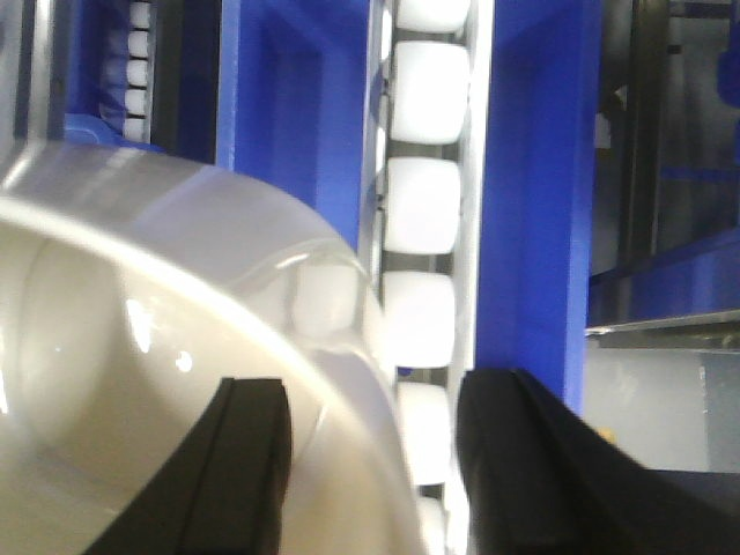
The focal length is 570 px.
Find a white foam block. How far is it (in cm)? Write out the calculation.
Location: (422, 214)
Opposite edges: (420, 254), (425, 159)
Size in pixels = √((425 - 420)² + (254 - 159)²) = 95 px
Real size ≈ 3.1 cm
Depth = focal length · real size / size in pixels = 570 · 3.1 / 95 = 18.6 cm
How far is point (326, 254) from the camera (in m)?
0.124
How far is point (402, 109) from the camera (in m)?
0.191
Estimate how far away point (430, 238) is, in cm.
19.0
